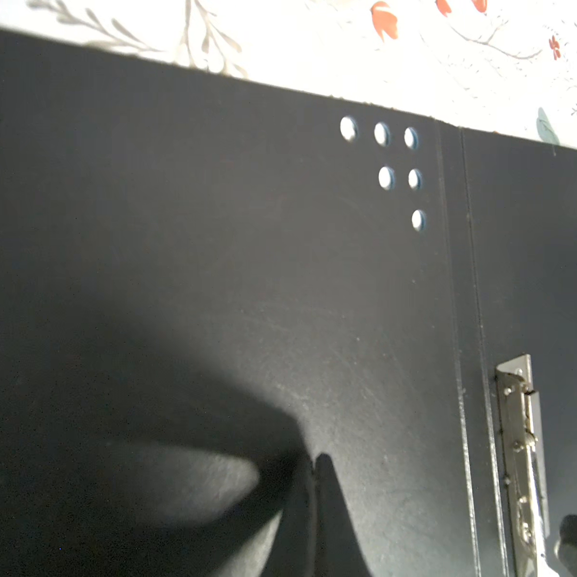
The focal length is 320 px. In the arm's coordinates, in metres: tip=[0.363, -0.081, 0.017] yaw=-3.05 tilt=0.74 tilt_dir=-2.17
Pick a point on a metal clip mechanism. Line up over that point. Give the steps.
Metal clip mechanism: at (519, 399)
Where the gripper would land: (305, 472)
Error right in the image ≈ 0.109 m
Error up in the image ≈ 0.007 m
Image right, in the arm's axes = (cos(yaw), sin(yaw)) = (cos(-3.05), sin(-3.05)) = (-0.996, -0.091)
Image up, in the arm's axes = (-sin(yaw), cos(yaw)) = (0.091, -0.996)
Move = error right × image right + error up × image up = 0.109 × (-0.996, -0.091) + 0.007 × (0.091, -0.996) = (-0.108, -0.017) m
Target = tip + move = (0.363, -0.081) + (-0.108, -0.017) = (0.255, -0.098) m
Distance to move = √((-0.108)² + (-0.017)²) = 0.109 m
Already lined up (within 0.02 m)? 0.109 ≥ 0.02, so no
